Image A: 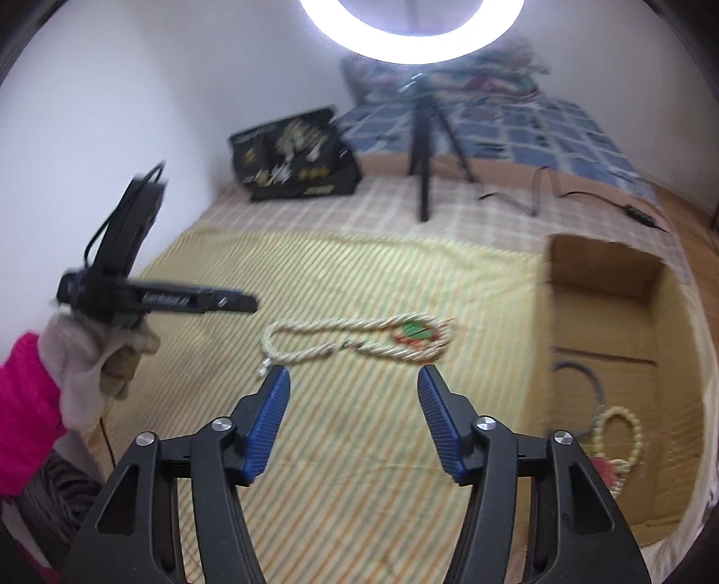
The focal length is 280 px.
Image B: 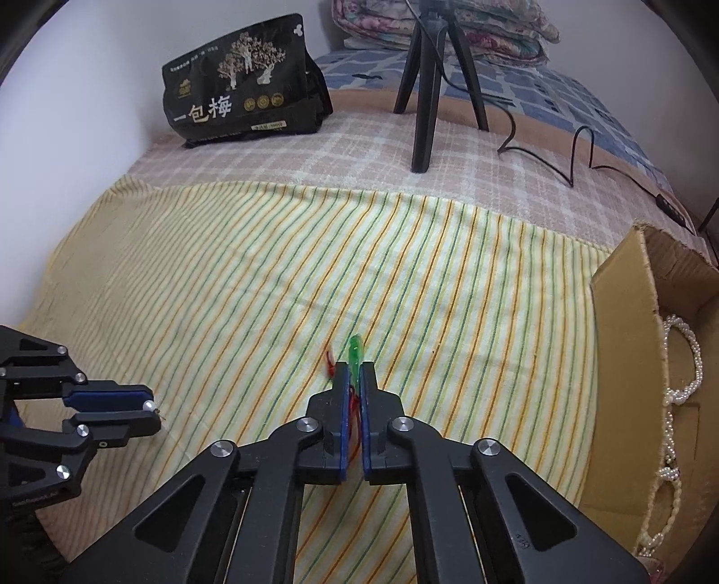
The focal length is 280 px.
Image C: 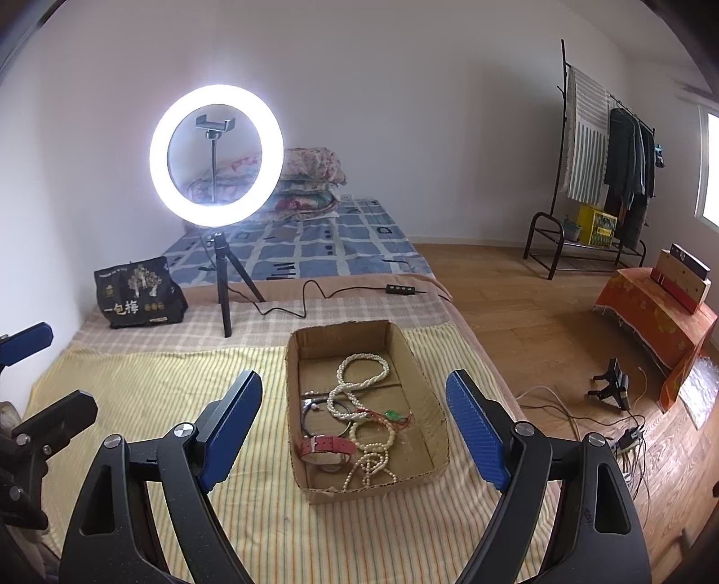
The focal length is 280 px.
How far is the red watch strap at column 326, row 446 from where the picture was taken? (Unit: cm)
26.3
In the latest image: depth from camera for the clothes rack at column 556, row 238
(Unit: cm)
145.8
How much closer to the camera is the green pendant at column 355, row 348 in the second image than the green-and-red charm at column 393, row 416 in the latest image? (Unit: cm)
22.0
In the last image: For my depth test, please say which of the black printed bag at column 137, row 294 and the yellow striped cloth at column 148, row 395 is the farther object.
black printed bag
